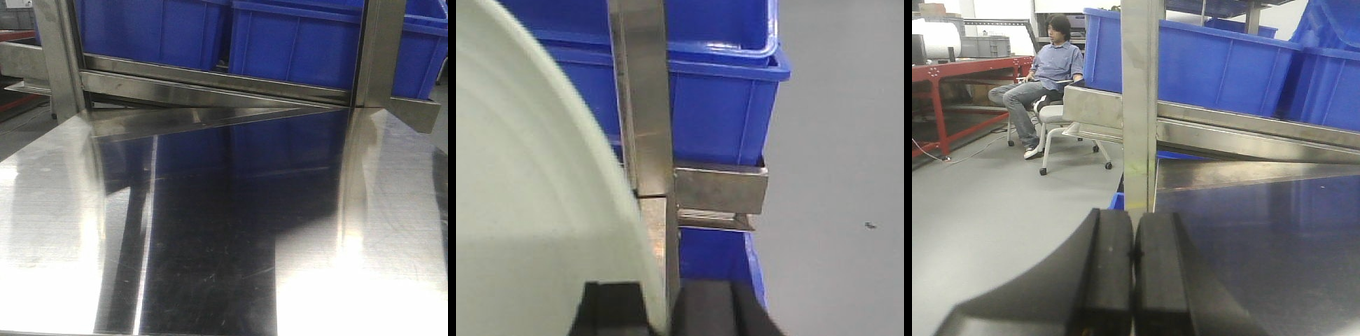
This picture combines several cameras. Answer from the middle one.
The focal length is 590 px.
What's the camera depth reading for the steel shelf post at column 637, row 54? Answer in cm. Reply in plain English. Looking through the camera, the steel shelf post at column 637, row 54 is about 63.9 cm away.
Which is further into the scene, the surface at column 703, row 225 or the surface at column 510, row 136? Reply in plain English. Out of the surface at column 703, row 225 and the surface at column 510, row 136, the one further from the camera is the surface at column 703, row 225.
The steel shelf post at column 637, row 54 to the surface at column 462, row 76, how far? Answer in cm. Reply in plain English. The segment joining the steel shelf post at column 637, row 54 and the surface at column 462, row 76 has a length of 51.3 cm.
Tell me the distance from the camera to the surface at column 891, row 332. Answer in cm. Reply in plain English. The surface at column 891, row 332 sits 147.4 cm from the camera.
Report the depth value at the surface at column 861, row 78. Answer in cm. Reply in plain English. The z-distance from the camera to the surface at column 861, row 78 is 271.5 cm.
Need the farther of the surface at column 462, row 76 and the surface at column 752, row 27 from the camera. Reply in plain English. Of the surface at column 462, row 76 and the surface at column 752, row 27, the more remote from the camera is the surface at column 752, row 27.
